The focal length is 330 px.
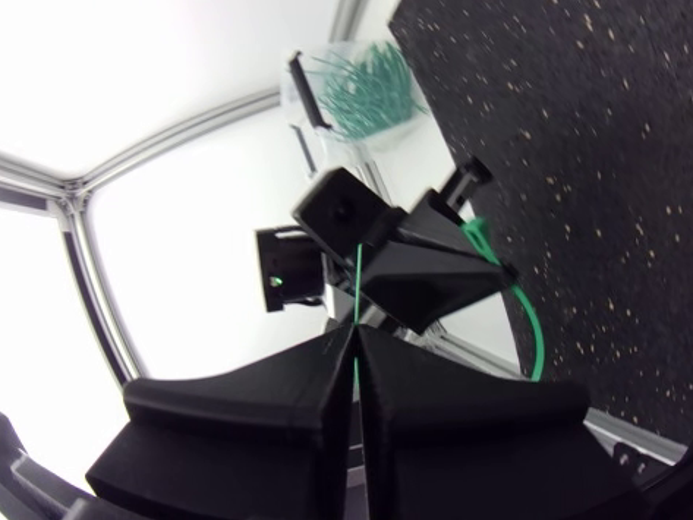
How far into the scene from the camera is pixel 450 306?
0.531 ft

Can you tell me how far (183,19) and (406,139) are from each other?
0.435 meters

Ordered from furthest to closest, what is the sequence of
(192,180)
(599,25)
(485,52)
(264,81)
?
1. (192,180)
2. (264,81)
3. (485,52)
4. (599,25)

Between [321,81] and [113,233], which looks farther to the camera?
[113,233]

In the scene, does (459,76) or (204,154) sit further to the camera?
(204,154)

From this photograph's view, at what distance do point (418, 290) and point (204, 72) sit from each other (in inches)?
24.44

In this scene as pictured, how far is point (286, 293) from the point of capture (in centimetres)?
26.8

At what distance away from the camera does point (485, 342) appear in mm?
579

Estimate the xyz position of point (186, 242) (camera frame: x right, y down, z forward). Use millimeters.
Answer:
(-385, -39, 738)

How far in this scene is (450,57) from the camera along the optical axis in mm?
321

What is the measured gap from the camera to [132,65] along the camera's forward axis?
15.73 inches

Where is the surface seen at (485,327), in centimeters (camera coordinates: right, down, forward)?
(25.0, 12.4, 55.7)

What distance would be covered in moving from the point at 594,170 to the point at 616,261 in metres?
0.083

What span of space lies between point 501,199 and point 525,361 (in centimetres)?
25.4

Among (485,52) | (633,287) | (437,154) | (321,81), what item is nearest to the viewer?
(633,287)

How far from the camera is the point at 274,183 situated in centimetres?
76.8

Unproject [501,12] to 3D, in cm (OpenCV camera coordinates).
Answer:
(14.0, -22.5, 21.6)

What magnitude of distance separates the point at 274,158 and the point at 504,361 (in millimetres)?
665

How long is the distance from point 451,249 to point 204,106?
745mm

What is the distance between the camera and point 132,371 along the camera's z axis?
0.681 metres

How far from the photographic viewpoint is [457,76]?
32.8 cm

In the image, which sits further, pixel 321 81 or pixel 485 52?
pixel 321 81

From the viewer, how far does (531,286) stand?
367 mm
